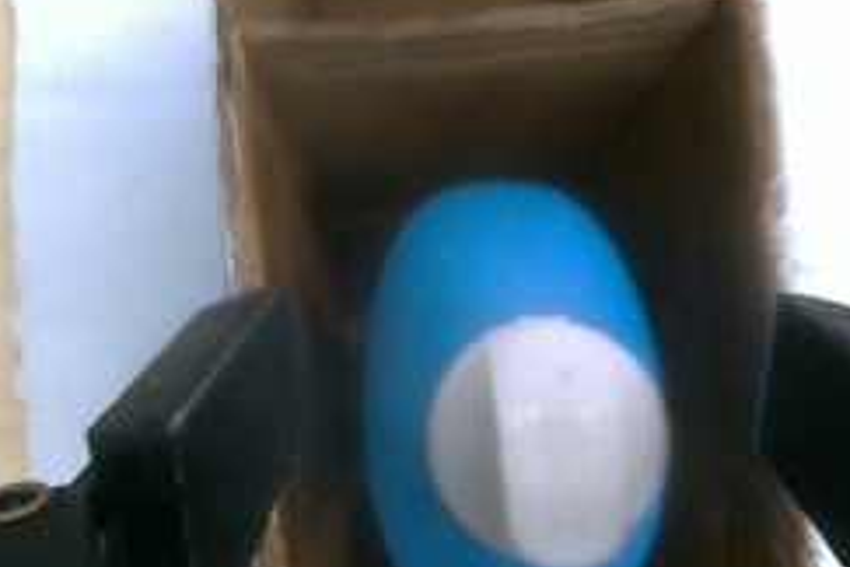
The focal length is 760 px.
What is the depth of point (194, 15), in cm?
30.3
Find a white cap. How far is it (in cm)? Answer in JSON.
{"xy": [550, 439], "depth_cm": 9.5}
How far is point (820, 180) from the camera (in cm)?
30.7
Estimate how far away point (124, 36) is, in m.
0.30
